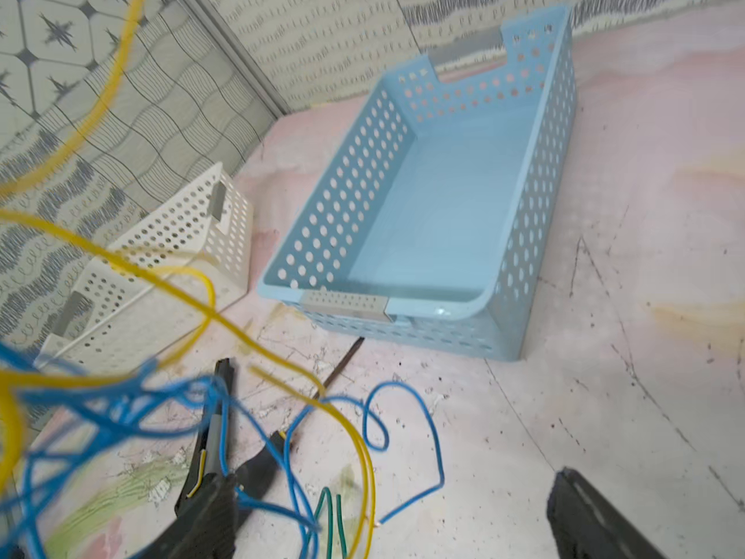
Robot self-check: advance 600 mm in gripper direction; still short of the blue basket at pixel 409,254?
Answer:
no
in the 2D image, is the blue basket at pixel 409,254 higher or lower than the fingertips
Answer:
In the 2D image, the blue basket at pixel 409,254 appears higher than the fingertips.
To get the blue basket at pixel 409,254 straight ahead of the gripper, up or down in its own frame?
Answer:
It's down in the gripper's frame.
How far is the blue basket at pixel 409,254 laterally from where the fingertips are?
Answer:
It's 0.6 in to the right.
